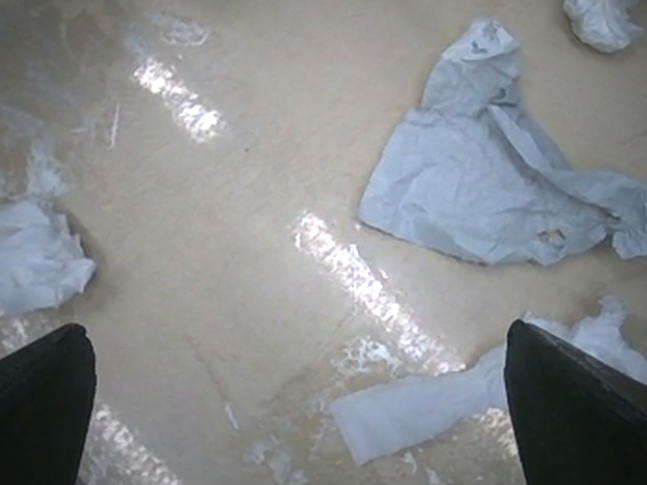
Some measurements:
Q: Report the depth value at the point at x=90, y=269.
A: 29.5 cm
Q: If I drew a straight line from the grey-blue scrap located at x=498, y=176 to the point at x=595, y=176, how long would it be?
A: 3.9 cm
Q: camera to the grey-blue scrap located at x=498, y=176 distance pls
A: 31.5 cm
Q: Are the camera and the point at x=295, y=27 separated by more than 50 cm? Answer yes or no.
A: no
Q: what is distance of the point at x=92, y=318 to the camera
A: 31.0 cm
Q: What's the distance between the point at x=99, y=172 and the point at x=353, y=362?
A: 13.7 cm
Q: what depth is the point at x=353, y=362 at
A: 31.1 cm
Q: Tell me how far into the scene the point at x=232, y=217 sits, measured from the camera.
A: 31.7 cm
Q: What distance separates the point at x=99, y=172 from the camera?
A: 31.8 cm
